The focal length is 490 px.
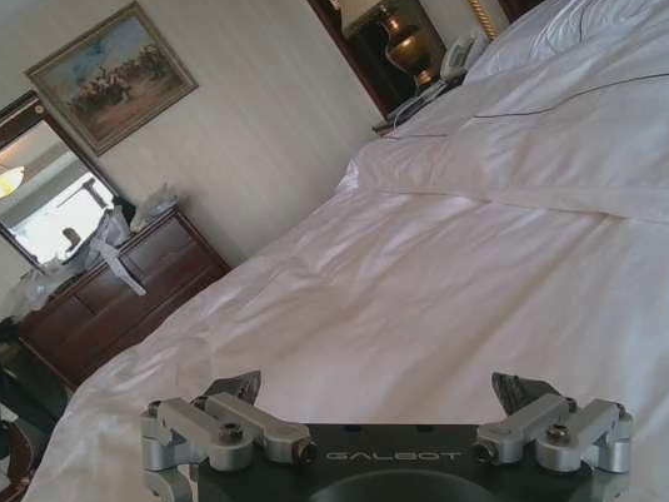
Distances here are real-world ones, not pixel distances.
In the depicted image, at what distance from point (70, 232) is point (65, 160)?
1.469ft

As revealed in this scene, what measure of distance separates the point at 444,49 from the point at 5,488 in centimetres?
323.4

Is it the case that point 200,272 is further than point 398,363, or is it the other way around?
point 200,272

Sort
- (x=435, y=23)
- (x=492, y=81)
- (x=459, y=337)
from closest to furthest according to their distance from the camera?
(x=459, y=337) → (x=492, y=81) → (x=435, y=23)

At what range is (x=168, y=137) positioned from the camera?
3345 mm

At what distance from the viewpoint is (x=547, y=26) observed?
54.30 inches

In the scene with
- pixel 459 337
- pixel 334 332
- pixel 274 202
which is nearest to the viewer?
pixel 459 337

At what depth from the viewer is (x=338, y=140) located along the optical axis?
12.052ft

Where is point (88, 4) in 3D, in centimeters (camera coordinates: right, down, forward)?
(-151.9, -152.1, 312.3)

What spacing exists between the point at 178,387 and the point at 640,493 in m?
0.854

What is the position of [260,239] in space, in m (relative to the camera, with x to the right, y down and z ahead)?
(-0.531, -0.078, 3.589)

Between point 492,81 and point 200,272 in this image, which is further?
point 200,272

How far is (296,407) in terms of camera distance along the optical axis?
24.23 inches

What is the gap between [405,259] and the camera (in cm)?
75.5

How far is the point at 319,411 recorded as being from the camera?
0.579 metres

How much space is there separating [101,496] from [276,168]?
117.45 inches

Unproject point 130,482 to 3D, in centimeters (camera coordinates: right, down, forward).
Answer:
(-30.3, 34.5, 72.4)

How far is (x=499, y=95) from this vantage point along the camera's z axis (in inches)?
41.96

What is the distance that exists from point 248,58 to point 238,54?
7.0 cm

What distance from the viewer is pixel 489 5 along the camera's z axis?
206.0cm

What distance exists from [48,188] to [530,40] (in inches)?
114.97

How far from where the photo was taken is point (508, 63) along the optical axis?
151.8 cm

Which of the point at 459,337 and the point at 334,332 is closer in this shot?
the point at 459,337
